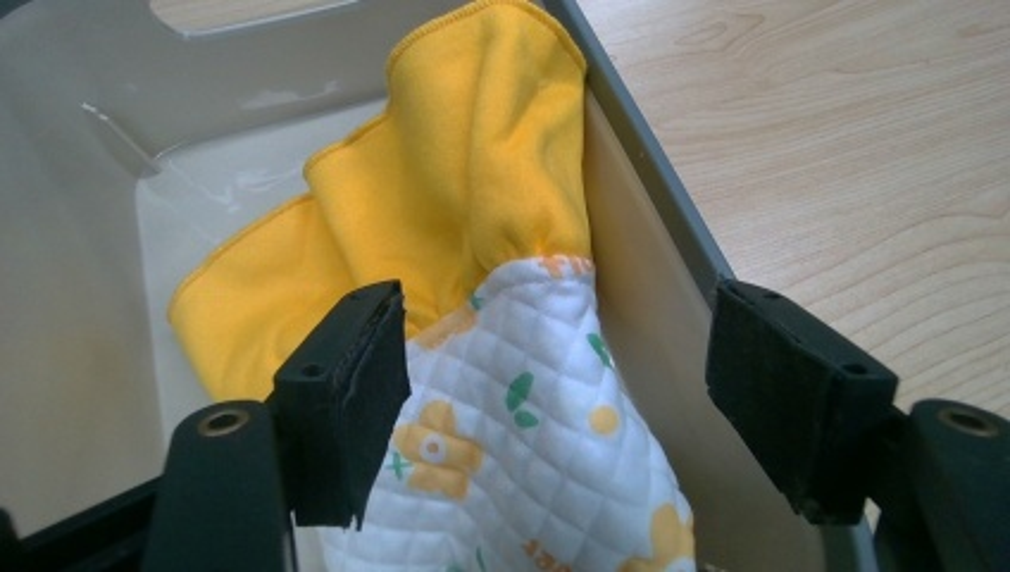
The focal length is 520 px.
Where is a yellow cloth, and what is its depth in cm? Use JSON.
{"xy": [444, 196], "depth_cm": 14.8}
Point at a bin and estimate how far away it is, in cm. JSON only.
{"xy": [165, 125], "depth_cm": 22.5}
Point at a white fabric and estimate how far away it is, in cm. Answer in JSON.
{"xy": [565, 482], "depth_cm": 12.4}
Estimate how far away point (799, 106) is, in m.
0.277
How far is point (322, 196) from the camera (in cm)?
17.7
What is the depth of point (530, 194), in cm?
13.1
